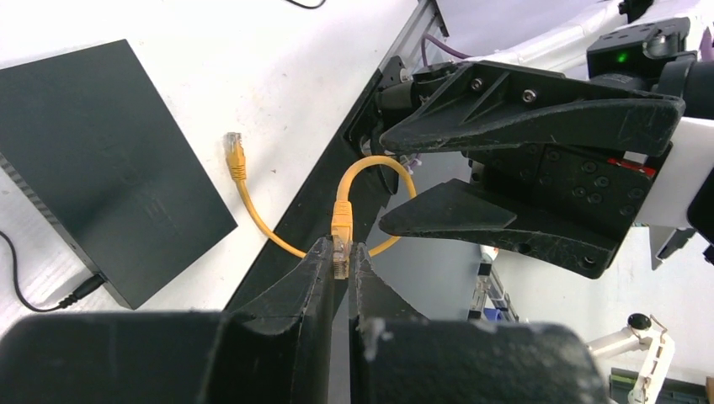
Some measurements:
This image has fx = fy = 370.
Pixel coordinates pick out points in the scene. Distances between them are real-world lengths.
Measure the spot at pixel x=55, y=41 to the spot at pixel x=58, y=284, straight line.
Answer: The vector from the spot at pixel x=55, y=41 to the spot at pixel x=58, y=284 has a length of 6.3 in.
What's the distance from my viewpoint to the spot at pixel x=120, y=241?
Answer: The scene depth at the spot at pixel x=120, y=241 is 9.5 in.
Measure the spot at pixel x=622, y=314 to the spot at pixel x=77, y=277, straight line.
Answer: The direct distance between the spot at pixel x=622, y=314 and the spot at pixel x=77, y=277 works out to 99.6 in.
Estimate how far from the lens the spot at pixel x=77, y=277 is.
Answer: Along the camera's viewing axis, the spot at pixel x=77, y=277 is 9.5 in out.
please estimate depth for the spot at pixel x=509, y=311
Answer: From where the picture was taken, the spot at pixel x=509, y=311 is about 35.7 in away.
